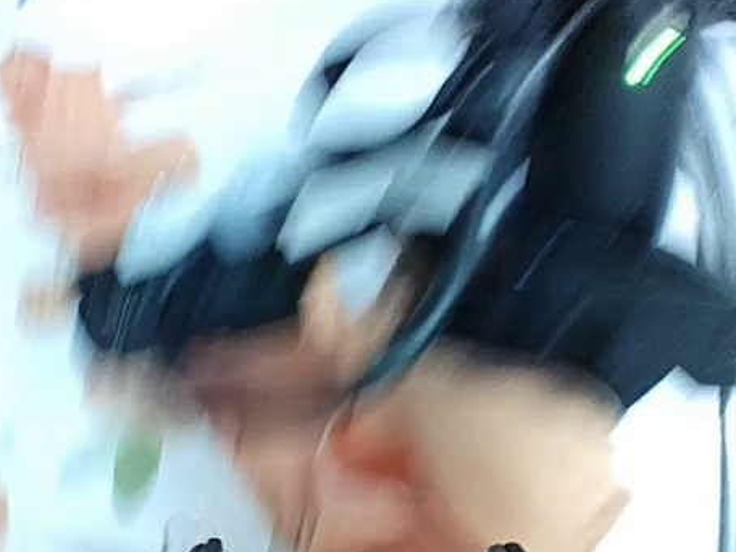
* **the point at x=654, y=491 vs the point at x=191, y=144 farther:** point at x=191, y=144
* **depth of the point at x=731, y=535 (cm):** 22
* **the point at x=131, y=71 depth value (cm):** 45
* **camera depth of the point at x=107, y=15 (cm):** 50
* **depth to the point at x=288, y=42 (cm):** 41
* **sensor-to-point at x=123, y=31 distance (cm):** 48
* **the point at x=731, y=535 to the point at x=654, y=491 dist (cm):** 5
